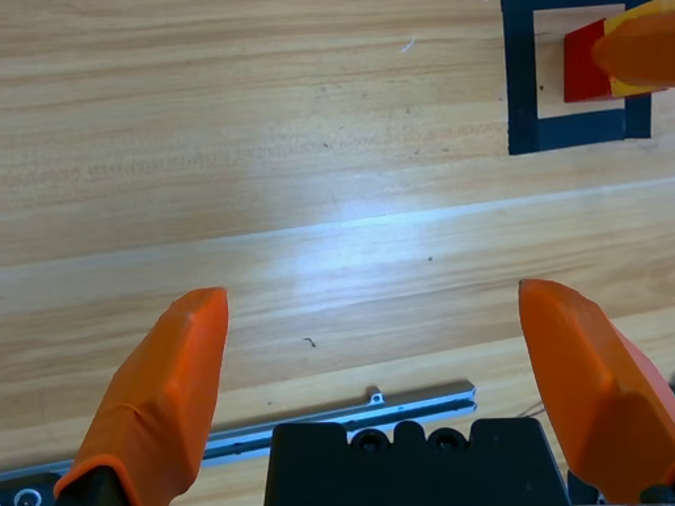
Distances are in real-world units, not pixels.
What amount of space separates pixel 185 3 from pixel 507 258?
238 mm

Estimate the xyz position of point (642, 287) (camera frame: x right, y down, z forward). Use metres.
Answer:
(0.212, 0.024, 0.352)

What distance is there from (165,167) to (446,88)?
0.546 feet

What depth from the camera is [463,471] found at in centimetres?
7.3

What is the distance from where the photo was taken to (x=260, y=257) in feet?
0.98

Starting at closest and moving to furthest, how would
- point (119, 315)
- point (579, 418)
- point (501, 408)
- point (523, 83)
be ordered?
point (579, 418) → point (119, 315) → point (523, 83) → point (501, 408)

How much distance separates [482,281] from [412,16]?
163 mm

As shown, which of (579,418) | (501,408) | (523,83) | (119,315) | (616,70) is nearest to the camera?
(579,418)

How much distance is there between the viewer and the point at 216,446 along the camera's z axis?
30.1cm

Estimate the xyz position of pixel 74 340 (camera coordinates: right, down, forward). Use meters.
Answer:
(-0.147, 0.049, 0.286)

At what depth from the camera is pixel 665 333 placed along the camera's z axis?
1.185 feet

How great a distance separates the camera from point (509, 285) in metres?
0.33

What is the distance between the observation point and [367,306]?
31.6 centimetres

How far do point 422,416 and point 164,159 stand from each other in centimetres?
21.5

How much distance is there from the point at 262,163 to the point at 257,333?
0.10m

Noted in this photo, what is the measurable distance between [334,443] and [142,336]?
241mm

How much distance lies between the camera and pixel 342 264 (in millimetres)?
309

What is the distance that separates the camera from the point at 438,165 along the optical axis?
31.1 centimetres

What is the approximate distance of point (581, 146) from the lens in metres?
0.33

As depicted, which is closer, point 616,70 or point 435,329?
point 616,70

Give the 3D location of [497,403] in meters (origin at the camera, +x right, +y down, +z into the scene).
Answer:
(0.108, 0.102, 0.343)

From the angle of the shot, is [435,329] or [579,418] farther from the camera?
[435,329]

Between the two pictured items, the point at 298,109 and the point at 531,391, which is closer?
the point at 298,109
